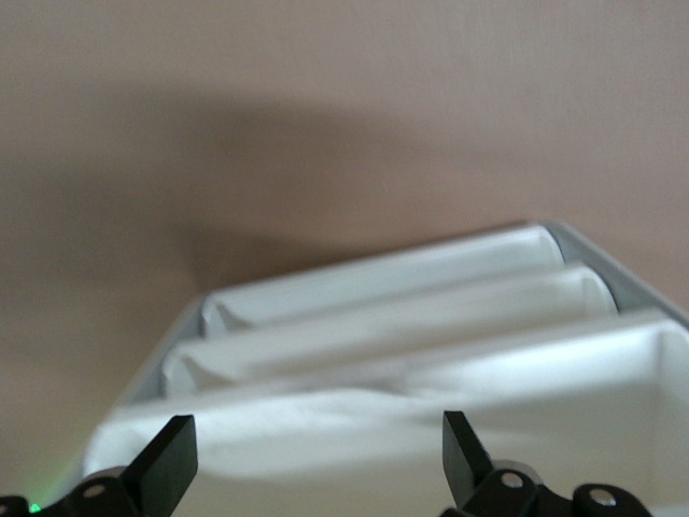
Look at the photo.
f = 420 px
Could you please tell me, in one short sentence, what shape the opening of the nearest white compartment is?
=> It is roughly rectangular with rounded corners.
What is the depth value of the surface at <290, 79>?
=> 26.4 cm or so.
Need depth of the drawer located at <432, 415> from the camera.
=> The depth is 18.0 cm.
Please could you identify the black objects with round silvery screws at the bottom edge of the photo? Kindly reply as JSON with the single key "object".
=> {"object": "gripper fingers"}
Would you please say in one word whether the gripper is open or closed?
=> Open
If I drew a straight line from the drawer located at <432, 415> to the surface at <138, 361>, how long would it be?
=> The distance is about 28.8 cm.
